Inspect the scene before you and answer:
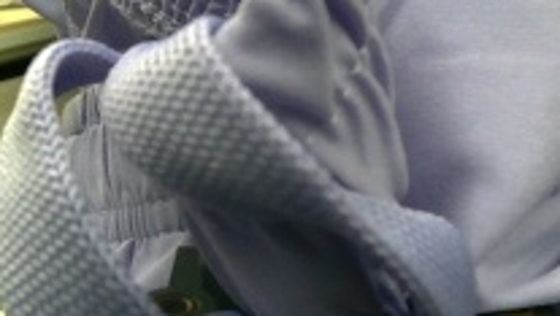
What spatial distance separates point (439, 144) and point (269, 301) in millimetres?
32

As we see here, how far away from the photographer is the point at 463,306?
0.068 meters

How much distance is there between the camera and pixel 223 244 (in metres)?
0.067

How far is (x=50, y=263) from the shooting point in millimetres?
59

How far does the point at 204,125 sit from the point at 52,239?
0.019 metres

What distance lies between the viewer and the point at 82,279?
58 mm

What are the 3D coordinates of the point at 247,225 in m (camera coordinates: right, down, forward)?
(-0.004, 0.008, 0.066)

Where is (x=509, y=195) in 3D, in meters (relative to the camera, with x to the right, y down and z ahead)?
(0.030, 0.005, 0.078)

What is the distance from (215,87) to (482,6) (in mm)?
44

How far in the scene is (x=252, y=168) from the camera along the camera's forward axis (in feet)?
0.198

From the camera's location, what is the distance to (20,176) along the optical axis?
6.1 centimetres

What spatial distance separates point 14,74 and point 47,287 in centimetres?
173.5

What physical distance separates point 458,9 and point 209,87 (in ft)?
0.138

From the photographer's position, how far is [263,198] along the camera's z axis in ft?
0.203

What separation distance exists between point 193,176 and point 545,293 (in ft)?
0.157

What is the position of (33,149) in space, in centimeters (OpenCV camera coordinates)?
(-2.6, -0.1, 6.0)

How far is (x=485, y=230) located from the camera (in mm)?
77

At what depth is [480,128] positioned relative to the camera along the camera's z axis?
0.079 m
